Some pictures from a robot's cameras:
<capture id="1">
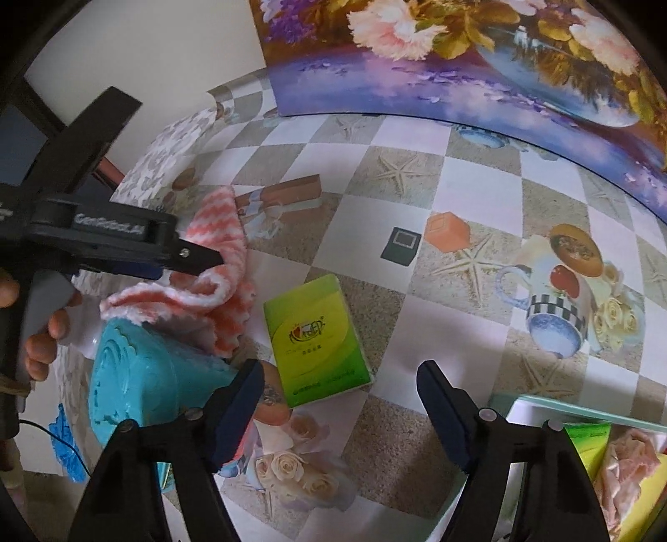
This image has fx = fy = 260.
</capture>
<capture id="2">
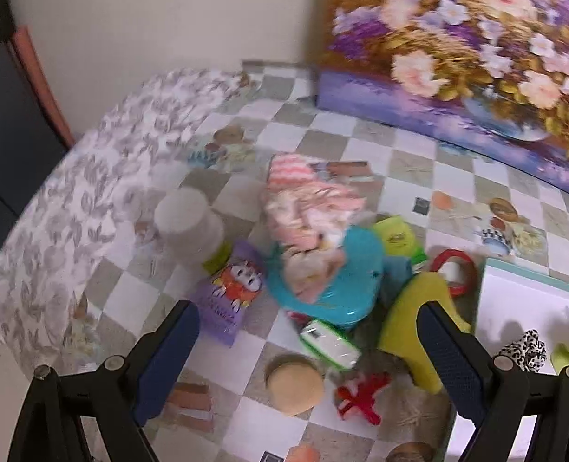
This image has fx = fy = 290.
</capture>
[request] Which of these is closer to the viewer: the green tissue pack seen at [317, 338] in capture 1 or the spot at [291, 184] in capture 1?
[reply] the green tissue pack seen at [317, 338] in capture 1
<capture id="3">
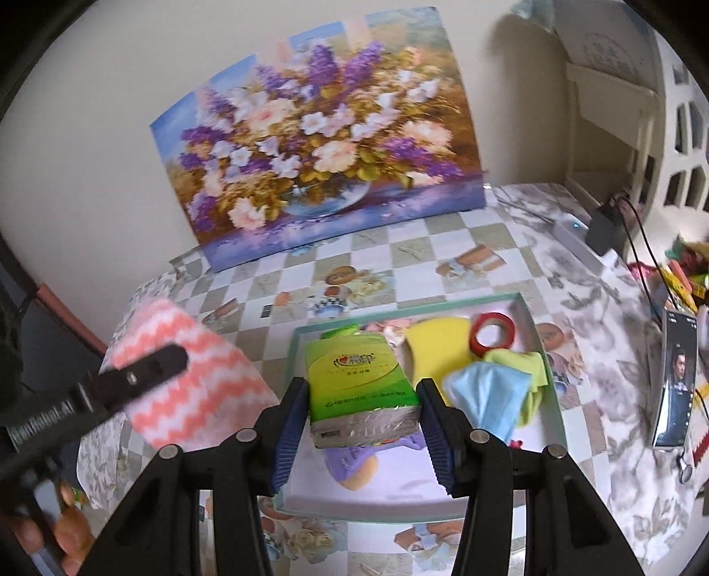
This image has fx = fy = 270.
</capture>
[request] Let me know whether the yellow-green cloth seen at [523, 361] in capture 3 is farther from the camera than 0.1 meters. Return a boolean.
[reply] true
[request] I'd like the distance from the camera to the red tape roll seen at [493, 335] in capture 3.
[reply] 0.295 meters
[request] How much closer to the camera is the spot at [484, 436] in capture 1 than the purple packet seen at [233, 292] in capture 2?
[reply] 0.205 meters
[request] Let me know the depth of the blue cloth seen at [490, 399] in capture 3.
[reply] 0.196 meters
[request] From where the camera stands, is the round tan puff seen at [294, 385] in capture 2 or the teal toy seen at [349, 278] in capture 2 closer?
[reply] the teal toy
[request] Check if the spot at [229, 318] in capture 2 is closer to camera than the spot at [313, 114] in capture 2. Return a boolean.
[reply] true
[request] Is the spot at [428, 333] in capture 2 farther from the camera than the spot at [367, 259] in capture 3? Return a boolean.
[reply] false
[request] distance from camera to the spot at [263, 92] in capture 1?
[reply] 0.279 meters
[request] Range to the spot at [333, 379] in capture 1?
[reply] 0.120 meters
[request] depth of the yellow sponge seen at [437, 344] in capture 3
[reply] 0.278 meters
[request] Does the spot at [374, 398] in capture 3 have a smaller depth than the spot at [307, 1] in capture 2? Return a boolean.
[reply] true
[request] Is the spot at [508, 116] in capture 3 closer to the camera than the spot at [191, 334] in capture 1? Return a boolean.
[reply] false
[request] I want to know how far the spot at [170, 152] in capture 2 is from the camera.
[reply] 0.429 meters
